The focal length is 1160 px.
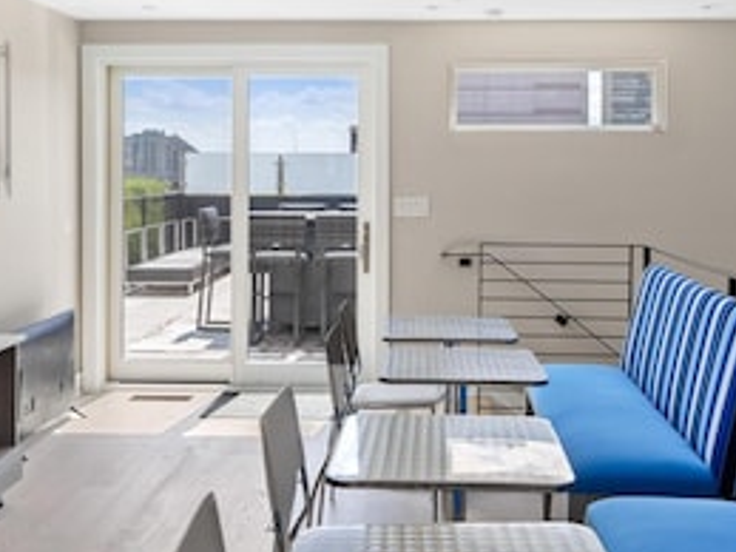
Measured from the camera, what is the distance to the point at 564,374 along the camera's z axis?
4674mm

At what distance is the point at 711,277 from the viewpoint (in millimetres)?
6616

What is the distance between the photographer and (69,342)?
6073mm

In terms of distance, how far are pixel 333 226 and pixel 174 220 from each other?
0.95 metres

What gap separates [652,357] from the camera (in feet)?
14.6

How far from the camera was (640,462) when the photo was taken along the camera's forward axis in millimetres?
3264

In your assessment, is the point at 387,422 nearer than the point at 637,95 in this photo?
Yes

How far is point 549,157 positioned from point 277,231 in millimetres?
1660

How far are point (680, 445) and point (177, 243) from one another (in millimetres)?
4146

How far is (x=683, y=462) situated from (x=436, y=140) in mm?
3658

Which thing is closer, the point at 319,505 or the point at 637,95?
the point at 319,505

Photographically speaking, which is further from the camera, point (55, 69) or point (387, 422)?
point (55, 69)

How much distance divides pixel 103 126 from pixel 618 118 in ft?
9.83

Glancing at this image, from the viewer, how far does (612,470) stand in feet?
10.6

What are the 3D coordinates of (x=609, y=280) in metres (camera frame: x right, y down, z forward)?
(1.40, 0.03, 6.66)

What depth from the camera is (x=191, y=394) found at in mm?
6708

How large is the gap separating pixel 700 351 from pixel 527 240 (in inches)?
118

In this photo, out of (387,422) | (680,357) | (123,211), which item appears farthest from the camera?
(123,211)

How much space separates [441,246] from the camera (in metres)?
6.69

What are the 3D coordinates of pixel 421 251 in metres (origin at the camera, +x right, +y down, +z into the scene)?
(0.32, -0.14, 6.70)

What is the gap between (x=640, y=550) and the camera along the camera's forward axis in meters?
2.50

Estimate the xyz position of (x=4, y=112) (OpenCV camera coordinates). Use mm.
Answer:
(-1779, -800, 5767)

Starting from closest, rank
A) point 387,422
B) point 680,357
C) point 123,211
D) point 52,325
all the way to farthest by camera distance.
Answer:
point 387,422, point 680,357, point 52,325, point 123,211
